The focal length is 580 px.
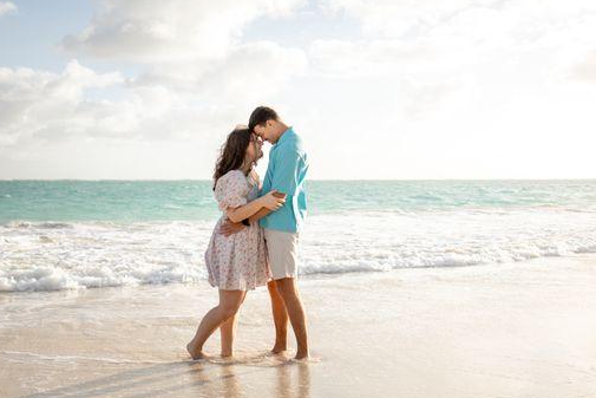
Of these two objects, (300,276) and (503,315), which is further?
(300,276)

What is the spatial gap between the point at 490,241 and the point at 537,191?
37727 mm

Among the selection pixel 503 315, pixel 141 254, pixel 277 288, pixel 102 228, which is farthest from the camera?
pixel 102 228

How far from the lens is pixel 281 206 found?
13.9 feet

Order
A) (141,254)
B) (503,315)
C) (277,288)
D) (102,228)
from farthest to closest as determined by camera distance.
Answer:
(102,228) > (141,254) > (503,315) > (277,288)

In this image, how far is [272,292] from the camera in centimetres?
472

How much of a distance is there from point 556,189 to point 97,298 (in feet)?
178

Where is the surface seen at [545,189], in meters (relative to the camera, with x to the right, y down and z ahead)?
(22.96, -0.88, 54.28)

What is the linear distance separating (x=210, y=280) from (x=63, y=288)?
12.7 ft

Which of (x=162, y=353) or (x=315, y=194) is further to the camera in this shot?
(x=315, y=194)

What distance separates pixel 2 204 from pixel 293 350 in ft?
91.1

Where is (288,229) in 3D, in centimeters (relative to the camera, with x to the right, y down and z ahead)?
(-7, 23, 431)

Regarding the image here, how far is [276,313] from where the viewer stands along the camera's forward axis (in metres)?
4.70

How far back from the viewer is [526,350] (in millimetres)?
4633

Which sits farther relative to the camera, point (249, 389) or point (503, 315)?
point (503, 315)

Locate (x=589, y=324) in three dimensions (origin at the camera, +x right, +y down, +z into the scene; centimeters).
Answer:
(268, 115, 543)

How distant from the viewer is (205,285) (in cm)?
787

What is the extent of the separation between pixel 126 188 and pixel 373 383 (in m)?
55.7

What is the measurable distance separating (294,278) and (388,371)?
957mm

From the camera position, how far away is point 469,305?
6.36m

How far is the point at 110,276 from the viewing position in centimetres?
790

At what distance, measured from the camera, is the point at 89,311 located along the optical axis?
614cm

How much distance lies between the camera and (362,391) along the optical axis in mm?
3710
